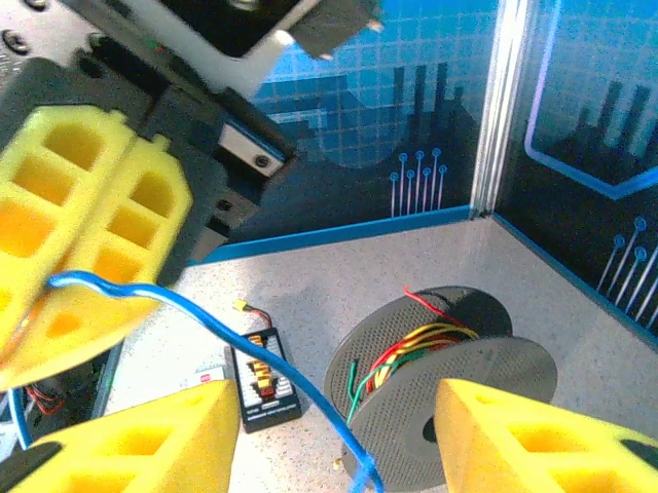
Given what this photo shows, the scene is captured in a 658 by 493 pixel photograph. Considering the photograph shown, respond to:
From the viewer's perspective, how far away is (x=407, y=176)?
32.94 inches

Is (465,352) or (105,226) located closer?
(105,226)

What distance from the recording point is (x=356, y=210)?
0.850 meters

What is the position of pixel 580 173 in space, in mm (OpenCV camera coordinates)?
(407, -127, 650)

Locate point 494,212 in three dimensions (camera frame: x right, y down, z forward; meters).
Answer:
(0.363, -0.086, 0.890)

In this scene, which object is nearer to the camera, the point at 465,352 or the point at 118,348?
the point at 465,352

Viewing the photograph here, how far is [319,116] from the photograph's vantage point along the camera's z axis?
72.7 cm

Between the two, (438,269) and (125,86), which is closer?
(125,86)

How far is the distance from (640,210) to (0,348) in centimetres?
69.7

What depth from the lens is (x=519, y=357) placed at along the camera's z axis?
0.315 metres

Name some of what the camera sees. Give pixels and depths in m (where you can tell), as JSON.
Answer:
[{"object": "blue cable", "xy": [298, 375]}, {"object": "grey spool", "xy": [405, 408], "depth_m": 0.312}]

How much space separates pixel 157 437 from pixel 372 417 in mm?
262

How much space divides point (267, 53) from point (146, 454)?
10.1 cm

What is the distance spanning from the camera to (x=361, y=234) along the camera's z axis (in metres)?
0.835

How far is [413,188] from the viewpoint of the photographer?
0.855m

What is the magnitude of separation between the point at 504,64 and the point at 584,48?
156 millimetres

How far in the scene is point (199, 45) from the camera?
0.387 feet

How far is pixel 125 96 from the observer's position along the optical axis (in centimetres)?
10.5
